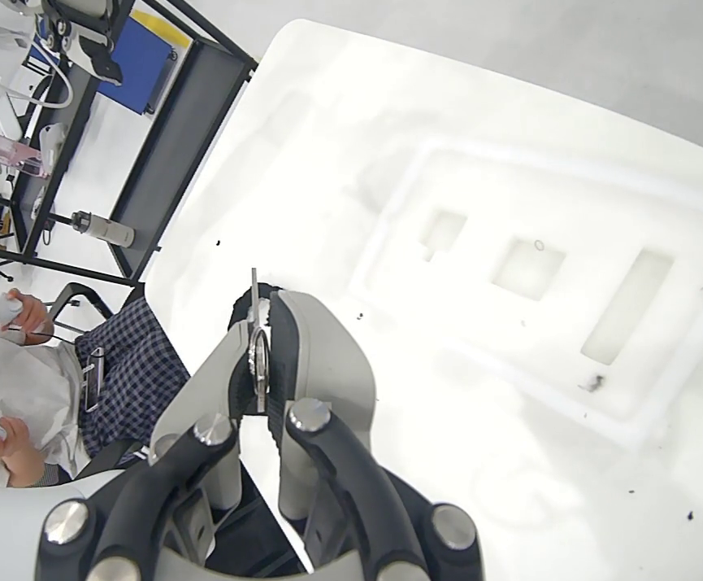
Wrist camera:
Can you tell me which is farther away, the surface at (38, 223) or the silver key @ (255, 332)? surface at (38, 223)
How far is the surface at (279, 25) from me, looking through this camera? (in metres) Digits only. 1.656
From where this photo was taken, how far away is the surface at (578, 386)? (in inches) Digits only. 13.9
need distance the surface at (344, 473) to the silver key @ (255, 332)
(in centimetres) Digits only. 5.6
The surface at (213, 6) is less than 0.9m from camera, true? no
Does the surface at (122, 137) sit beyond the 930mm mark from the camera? yes
